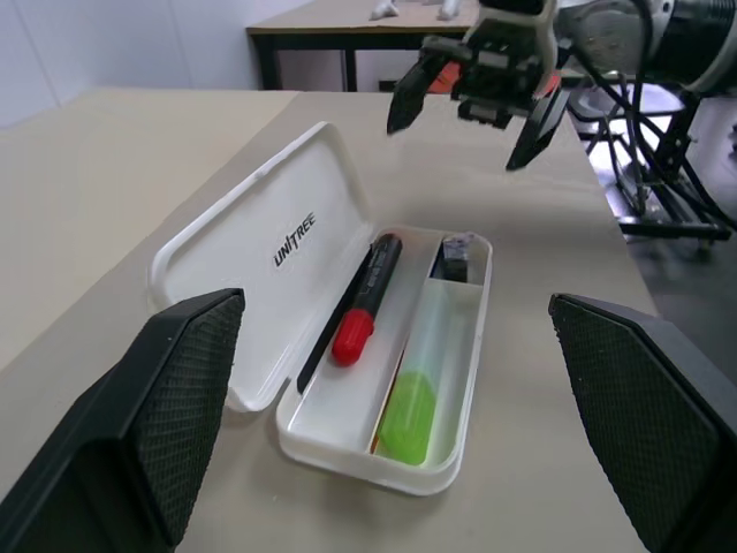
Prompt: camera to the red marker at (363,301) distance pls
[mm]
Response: That's 283 mm.

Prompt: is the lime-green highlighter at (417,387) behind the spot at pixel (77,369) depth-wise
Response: no

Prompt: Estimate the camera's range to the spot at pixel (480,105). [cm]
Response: Looks like 32.0 cm.

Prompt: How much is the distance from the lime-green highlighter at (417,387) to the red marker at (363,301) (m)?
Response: It comes to 0.081 m.

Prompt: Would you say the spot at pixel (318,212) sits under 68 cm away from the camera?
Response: yes

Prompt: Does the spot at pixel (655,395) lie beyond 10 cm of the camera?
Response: no

